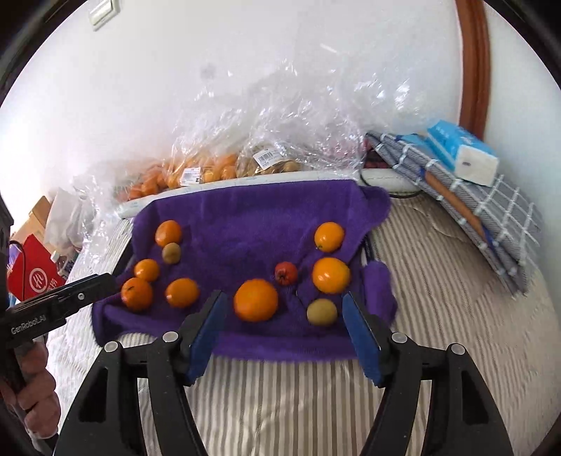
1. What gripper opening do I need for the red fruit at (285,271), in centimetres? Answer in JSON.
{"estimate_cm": 2.2}
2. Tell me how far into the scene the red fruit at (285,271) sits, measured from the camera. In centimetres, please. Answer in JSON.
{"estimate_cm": 20.8}
